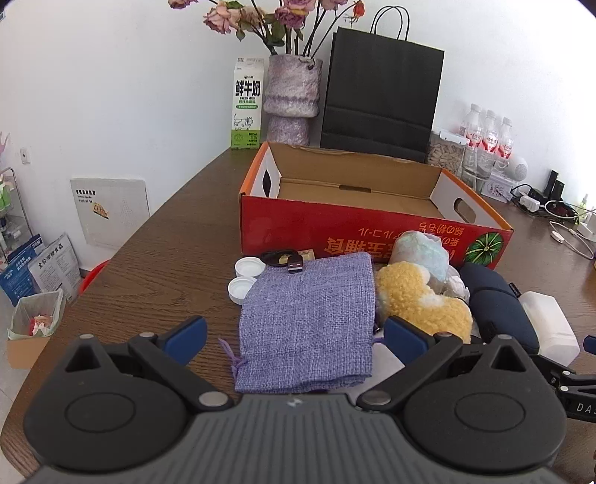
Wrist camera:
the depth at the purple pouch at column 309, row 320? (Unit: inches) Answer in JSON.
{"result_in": 6.9}

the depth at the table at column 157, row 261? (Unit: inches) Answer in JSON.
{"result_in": 10.8}

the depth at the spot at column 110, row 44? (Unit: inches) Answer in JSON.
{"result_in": 22.0}

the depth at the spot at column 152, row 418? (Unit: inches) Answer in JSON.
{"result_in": 1.8}

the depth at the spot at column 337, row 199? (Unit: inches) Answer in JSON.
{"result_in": 17.3}

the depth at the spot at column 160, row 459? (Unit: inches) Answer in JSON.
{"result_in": 1.4}

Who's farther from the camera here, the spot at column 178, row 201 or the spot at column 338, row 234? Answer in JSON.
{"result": "spot at column 178, row 201"}

